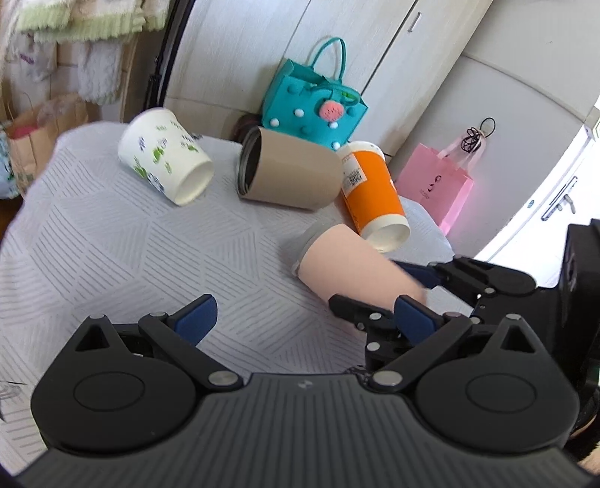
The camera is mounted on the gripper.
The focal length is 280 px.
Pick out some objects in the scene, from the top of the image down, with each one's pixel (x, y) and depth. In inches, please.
1. white cabinet: [366, 33]; 31.0 in
2. white cabinet: [431, 40]; 33.0 in
3. white cabinet: [230, 52]; 29.1 in
4. white towel: [99, 62]; 22.4 in
5. teal handbag: [299, 101]; 29.5 in
6. white floral paper cup: [154, 145]; 8.3 in
7. brown cup: [274, 167]; 10.1 in
8. pink gift bag: [441, 182]; 36.7 in
9. orange cup: [373, 202]; 12.4 in

